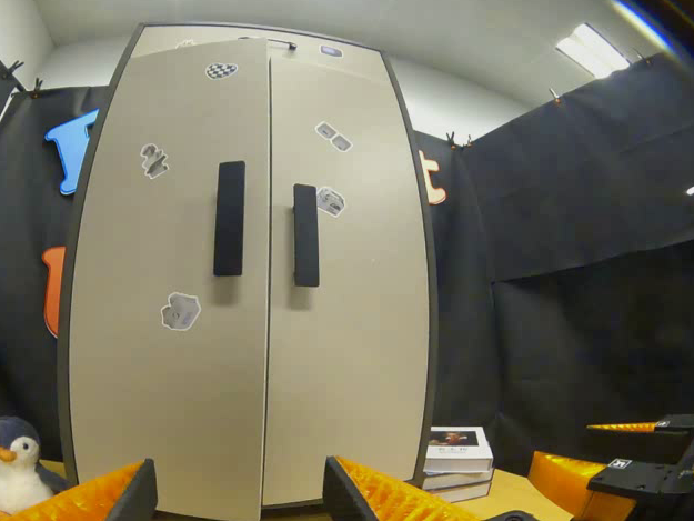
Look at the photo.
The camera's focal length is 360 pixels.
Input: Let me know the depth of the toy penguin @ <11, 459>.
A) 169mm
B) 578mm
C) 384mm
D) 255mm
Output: D)
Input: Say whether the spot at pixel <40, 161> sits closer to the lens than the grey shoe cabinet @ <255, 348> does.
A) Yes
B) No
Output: B)
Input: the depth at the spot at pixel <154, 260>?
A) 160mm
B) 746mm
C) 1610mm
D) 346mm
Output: D)
